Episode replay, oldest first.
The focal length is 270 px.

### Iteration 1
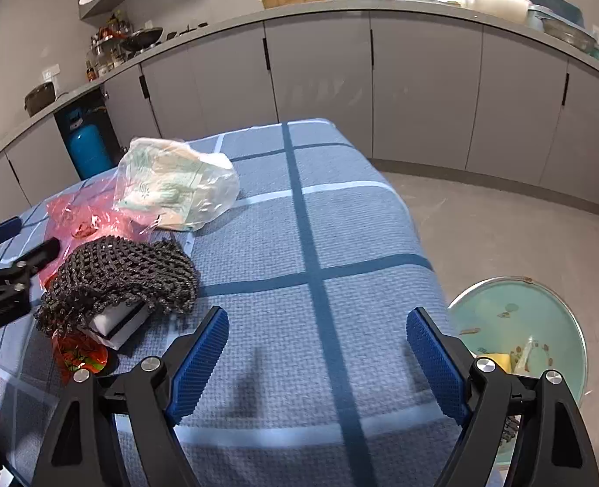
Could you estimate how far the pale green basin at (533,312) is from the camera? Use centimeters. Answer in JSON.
{"estimate_cm": 23.8}
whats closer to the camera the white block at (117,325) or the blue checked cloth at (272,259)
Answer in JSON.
{"estimate": "white block"}
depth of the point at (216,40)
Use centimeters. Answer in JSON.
{"estimate_cm": 89.9}

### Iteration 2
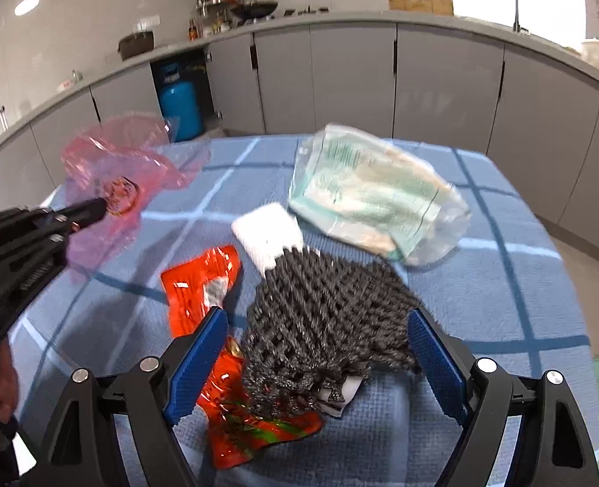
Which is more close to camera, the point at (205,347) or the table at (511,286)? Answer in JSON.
{"estimate": "point at (205,347)"}
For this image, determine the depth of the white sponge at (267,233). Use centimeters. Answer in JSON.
{"estimate_cm": 22.2}
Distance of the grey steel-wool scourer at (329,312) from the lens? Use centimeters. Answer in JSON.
{"estimate_cm": 12.8}
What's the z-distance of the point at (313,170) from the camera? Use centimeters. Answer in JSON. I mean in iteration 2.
{"estimate_cm": 23.8}
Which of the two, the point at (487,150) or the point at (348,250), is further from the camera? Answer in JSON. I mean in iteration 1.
{"estimate": "point at (487,150)"}
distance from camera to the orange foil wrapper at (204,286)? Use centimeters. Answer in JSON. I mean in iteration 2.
{"estimate_cm": 18.8}
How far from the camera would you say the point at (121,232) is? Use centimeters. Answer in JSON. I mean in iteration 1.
{"estimate_cm": 20.6}
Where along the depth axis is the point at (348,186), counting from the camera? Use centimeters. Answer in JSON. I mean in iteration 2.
{"estimate_cm": 22.9}
